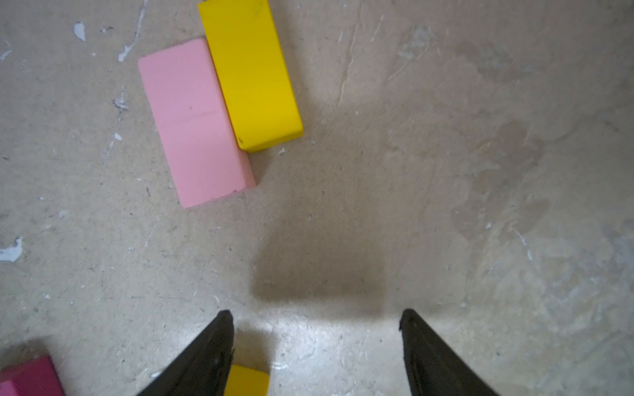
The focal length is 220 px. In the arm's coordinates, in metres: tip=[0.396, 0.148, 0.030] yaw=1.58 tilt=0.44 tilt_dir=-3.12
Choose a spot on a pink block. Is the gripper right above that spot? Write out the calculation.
Pink block: at (210, 167)
Spot straight below the gripper: (314, 303)
Error right in the picture ~ -0.043 m
Error up in the picture ~ 0.061 m
Picture right, in the arm's axes = (cos(yaw), sin(yaw)) = (cos(1.58), sin(1.58)) = (-0.009, 1.000)
Picture up, in the arm's axes = (-sin(yaw), cos(yaw)) = (-1.000, -0.009)
Move = error right * picture right + error up * picture up = -0.043 * (-0.009, 1.000) + 0.061 * (-1.000, -0.009) = (-0.061, -0.044) m
Goal = tip + move = (0.396, 0.148) + (-0.061, -0.044) = (0.335, 0.104) m
Length of the move = sqrt((-0.061)**2 + (-0.044)**2) = 0.075 m
Lined up (within 0.02 m)? 0.075 >= 0.02, so no
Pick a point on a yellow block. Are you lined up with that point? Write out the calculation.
Yellow block: at (238, 23)
Spot straight below the gripper: (314, 303)
Error right in the picture ~ -0.031 m
Error up in the picture ~ 0.116 m
Picture right, in the arm's axes = (cos(yaw), sin(yaw)) = (cos(1.58), sin(1.58)) = (-0.009, 1.000)
Picture up, in the arm's axes = (-sin(yaw), cos(yaw)) = (-1.000, -0.009)
Move = error right * picture right + error up * picture up = -0.031 * (-0.009, 1.000) + 0.116 * (-1.000, -0.009) = (-0.116, -0.032) m
Goal = tip + move = (0.396, 0.148) + (-0.116, -0.032) = (0.280, 0.116) m
Length of the move = sqrt((-0.116)**2 + (-0.032)**2) = 0.120 m
Lined up (within 0.02 m)? 0.120 >= 0.02, so no
